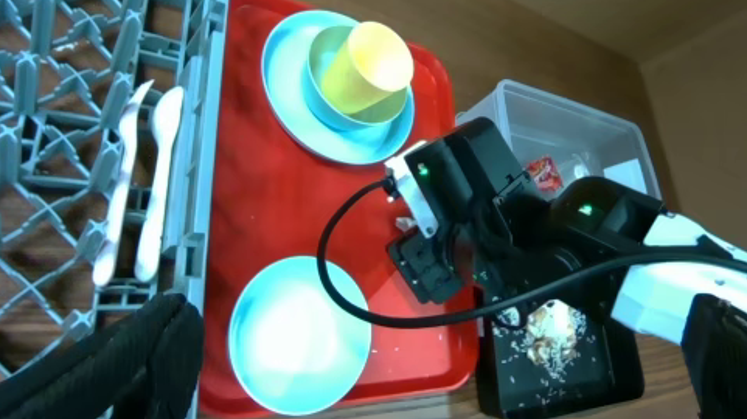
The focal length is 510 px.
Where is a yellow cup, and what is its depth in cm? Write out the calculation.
Pixel: (371, 69)
Endpoints: (331, 105), (398, 38)
Size in the image = √((398 - 331)² + (105 - 38)²) = 95 px
True size ≈ 9.6 cm
Distance = focal length × true size / size in the image = 510 × 9.6 / 95 = 51.5 cm
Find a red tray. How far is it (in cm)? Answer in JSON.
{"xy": [281, 188], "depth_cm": 47.7}
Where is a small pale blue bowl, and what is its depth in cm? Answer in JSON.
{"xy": [298, 342], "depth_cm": 42.2}
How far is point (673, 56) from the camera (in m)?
1.030
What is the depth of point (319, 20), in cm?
55.5
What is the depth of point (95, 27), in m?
0.411
